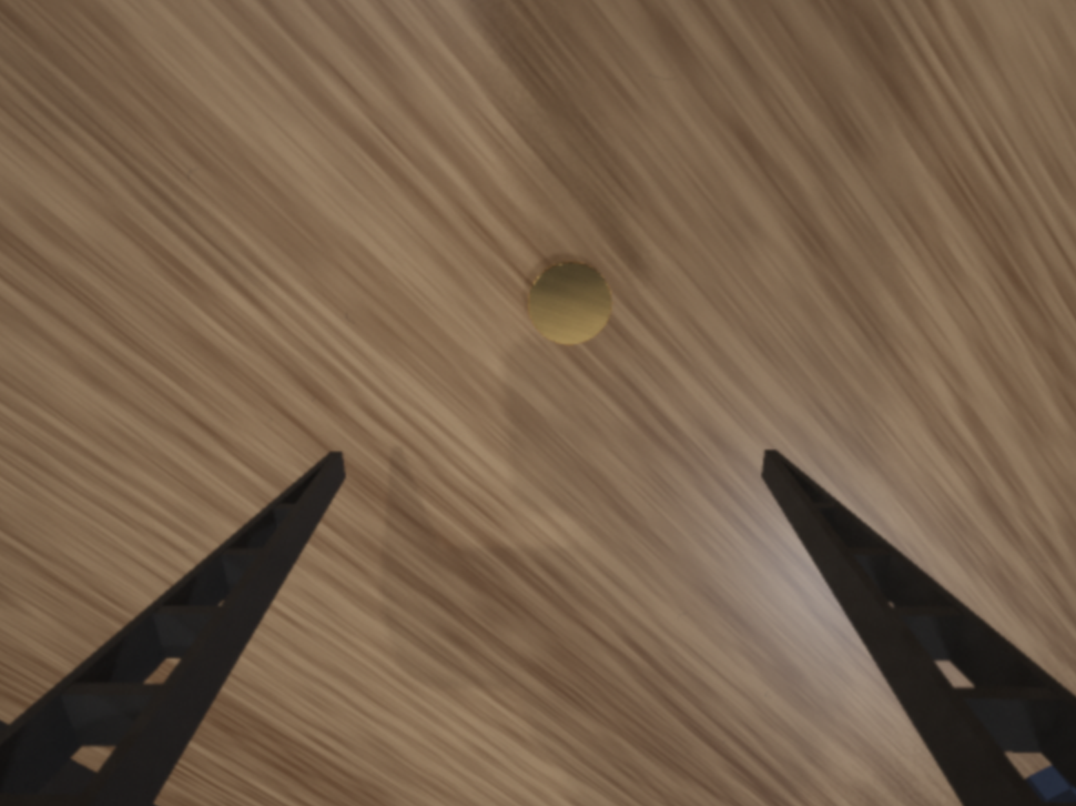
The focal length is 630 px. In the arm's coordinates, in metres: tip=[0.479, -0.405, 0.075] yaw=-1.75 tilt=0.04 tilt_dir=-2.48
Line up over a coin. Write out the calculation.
Coin: pixel (568, 302)
Spot straight below the gripper: (547, 398)
Gap right in the picture ≈ 0.006 m
Gap up in the picture ≈ 0.025 m
Picture right, in the arm's axes = (cos(yaw), sin(yaw)) = (cos(-1.75), sin(-1.75)) = (-0.178, -0.984)
Picture up, in the arm's axes = (-sin(yaw), cos(yaw)) = (0.984, -0.178)
Move = gap right × picture right + gap up × picture up = 0.006 × (-0.178, -0.984) + 0.025 × (0.984, -0.178) = (0.024, -0.010) m
Target = tip + move = (0.479, -0.405) + (0.024, -0.010) = (0.503, -0.415) m
Distance to move = √(0.024² + (-0.010)²) = 0.026 m
Lined up before moving (within 0.02 m)? 0.026 ≥ 0.02, so no
